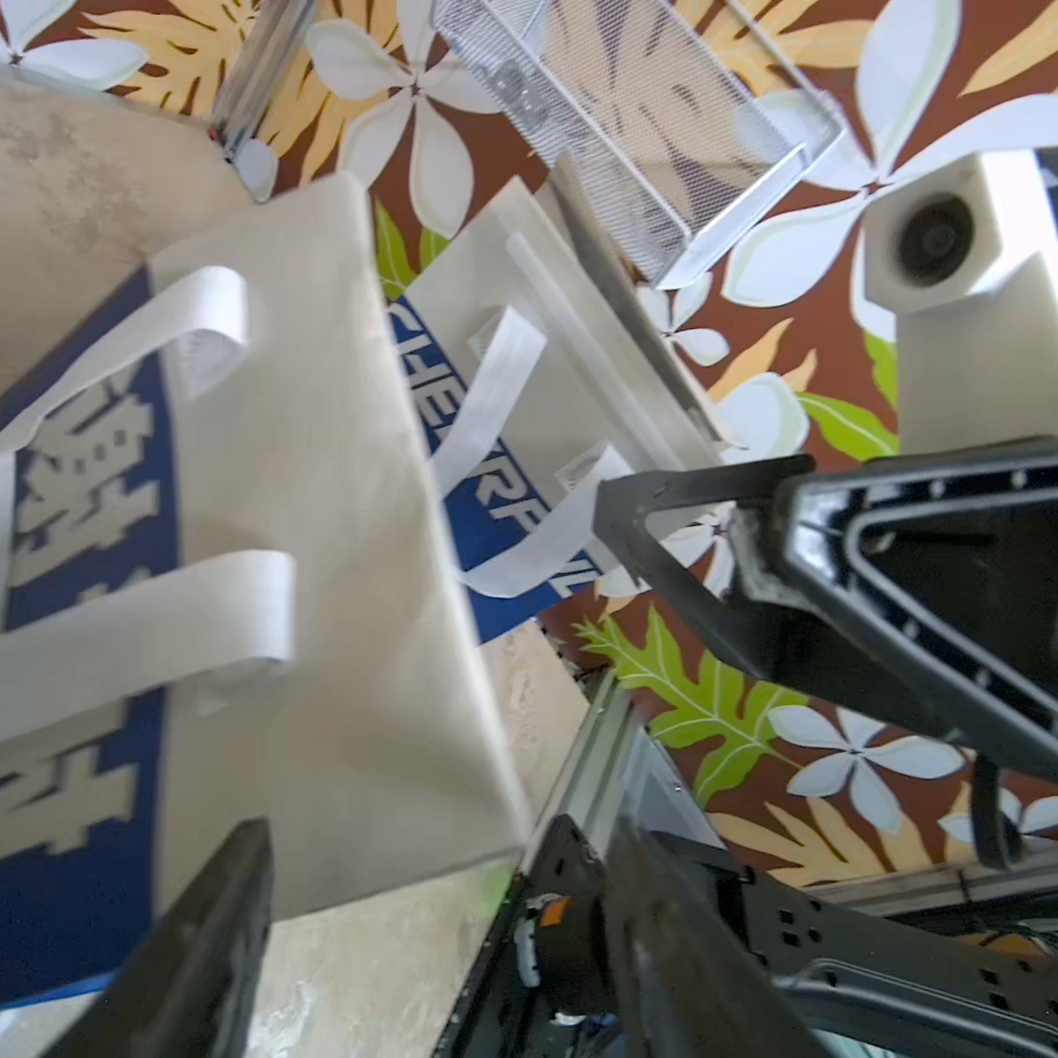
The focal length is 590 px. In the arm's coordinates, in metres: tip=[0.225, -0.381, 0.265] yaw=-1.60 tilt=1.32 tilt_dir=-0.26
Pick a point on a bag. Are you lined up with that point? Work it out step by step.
Bag: at (184, 523)
Going straight down, the gripper lands at: (417, 866)
Error right in the image ≈ -0.047 m
Error up in the image ≈ 0.070 m
Image right, in the arm's axes = (cos(yaw), sin(yaw)) = (cos(-1.60), sin(-1.60)) = (-0.029, -1.000)
Image up, in the arm's axes = (-sin(yaw), cos(yaw)) = (1.000, -0.029)
Move = error right × image right + error up × image up = -0.047 × (-0.029, -1.000) + 0.070 × (1.000, -0.029) = (0.071, 0.045) m
New position = tip + move = (0.225, -0.381) + (0.071, 0.045) = (0.296, -0.336) m
Distance to move = √(0.071² + 0.045²) = 0.084 m
Lined up (within 0.02 m)? 0.084 ≥ 0.02, so no
